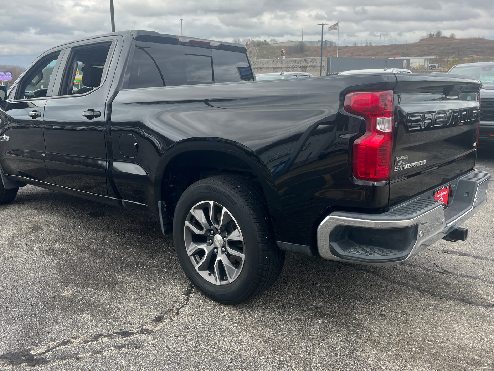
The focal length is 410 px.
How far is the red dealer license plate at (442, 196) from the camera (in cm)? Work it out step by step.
Endpoints: (445, 186), (445, 205)
Real size ≈ 13.6 cm
Size in the image = 205 - 186 = 19 px
Distance from the camera = focal length × real size / size in the image = 410 × 13.6 / 19 = 293.5 cm
